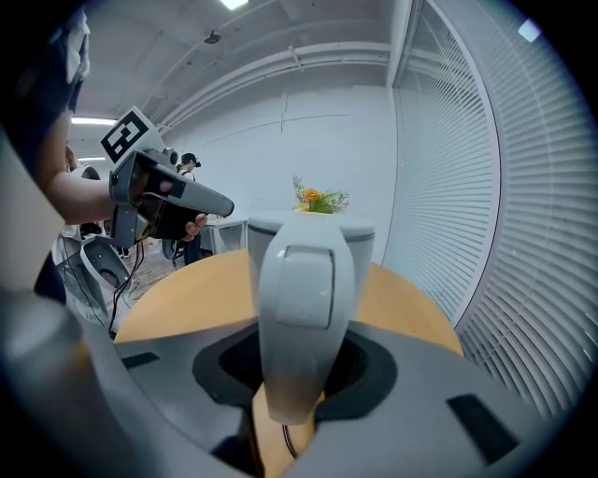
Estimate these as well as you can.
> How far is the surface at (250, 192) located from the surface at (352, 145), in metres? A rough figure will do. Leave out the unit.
1.5
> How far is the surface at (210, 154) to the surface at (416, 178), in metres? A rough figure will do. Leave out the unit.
3.0
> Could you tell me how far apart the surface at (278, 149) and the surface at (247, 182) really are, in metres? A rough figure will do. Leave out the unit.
0.7
